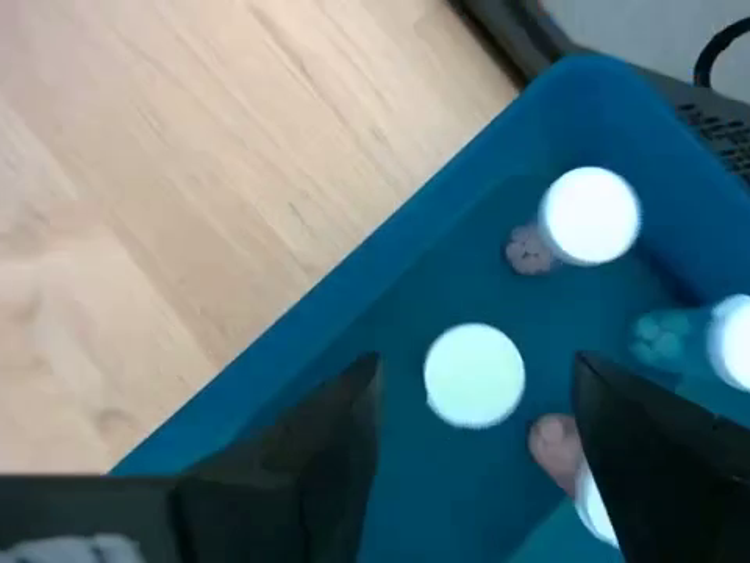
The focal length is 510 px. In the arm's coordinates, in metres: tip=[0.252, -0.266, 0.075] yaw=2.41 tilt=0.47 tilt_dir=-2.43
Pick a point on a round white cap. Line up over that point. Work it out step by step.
Round white cap: at (475, 372)
Spot straight below the gripper: (463, 365)
Error right in the image ≈ 0.003 m
Error up in the image ≈ -0.002 m
Image right, in the arm's axes = (cos(yaw), sin(yaw)) = (cos(2.41), sin(2.41)) = (-0.744, 0.668)
Image up, in the arm's axes = (-sin(yaw), cos(yaw)) = (-0.668, -0.744)
Move = error right × image right + error up × image up = 0.003 × (-0.744, 0.668) + (-0.002) × (-0.668, -0.744) = (-0.001, 0.003) m
Target = tip + move = (0.252, -0.266) + (-0.001, 0.003) = (0.251, -0.263) m
Distance to move = √((-0.001)² + 0.003²) = 0.003 m
Lined up before the move (within 0.02 m)? 0.003 < 0.02, so yes
